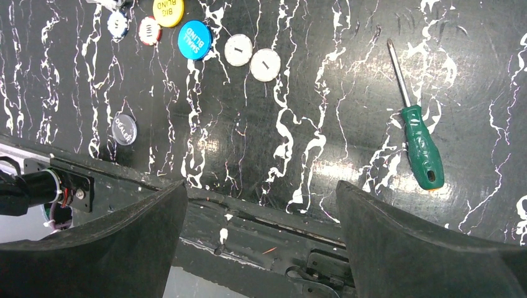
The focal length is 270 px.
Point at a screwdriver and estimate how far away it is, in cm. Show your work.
Location: (423, 152)
Endpoints: (388, 38), (433, 189)
Size in the image = √((433 − 388)² + (189 − 38)²) = 158 px
True size ≈ 16.1 cm
Depth = focal length × true size ÷ size in the image = 270 × 16.1 ÷ 158 = 27.5 cm
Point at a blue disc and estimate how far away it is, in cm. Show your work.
Location: (194, 40)
Endpoints: (190, 59), (198, 21)
Size in the image = √((198 − 190)² + (59 − 21)²) = 39 px
True size ≈ 4.9 cm
Depth = focal length × true size ÷ size in the image = 270 × 4.9 ÷ 39 = 33.9 cm
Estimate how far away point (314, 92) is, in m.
0.318
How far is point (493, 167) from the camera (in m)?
0.263
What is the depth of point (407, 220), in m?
0.089
